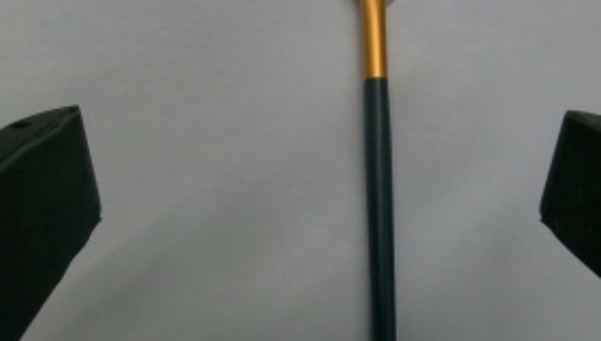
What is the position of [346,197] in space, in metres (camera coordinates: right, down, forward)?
(0.014, 0.008, 0.140)

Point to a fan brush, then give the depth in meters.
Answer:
(380, 190), 0.139 meters

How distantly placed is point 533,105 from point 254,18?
9.5 cm

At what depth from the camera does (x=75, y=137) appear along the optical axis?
8.2 cm

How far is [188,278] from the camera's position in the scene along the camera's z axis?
132 mm

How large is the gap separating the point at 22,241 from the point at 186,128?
0.251 ft

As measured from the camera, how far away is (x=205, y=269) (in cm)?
13.2

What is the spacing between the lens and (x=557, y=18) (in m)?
0.157

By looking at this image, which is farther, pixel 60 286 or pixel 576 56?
pixel 576 56

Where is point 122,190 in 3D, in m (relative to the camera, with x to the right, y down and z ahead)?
(-0.052, 0.006, 0.135)

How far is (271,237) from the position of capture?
0.136 m

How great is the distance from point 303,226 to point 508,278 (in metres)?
0.063

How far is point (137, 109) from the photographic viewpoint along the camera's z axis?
141 mm

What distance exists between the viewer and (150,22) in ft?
0.483

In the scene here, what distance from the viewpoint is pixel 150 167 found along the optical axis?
0.451 feet

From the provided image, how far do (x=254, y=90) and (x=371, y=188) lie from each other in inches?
1.86

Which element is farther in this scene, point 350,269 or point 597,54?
point 597,54
